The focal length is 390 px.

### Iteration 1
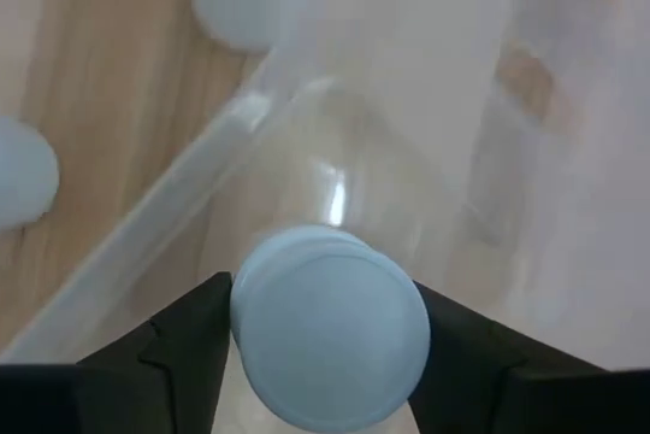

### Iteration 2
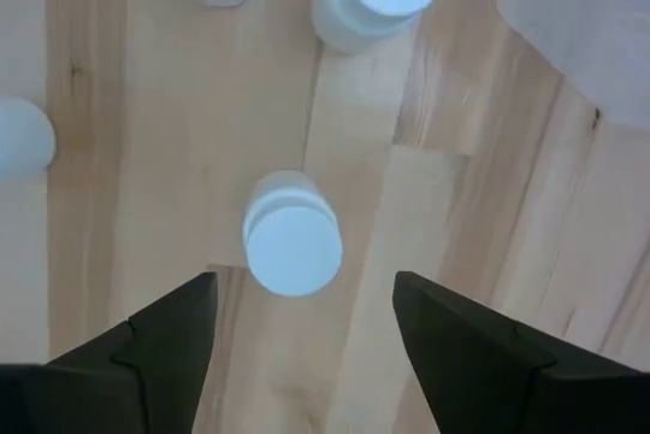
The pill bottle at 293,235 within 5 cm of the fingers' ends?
yes
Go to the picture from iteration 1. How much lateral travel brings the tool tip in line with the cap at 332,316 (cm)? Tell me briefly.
My estimate is 0.1 cm right.
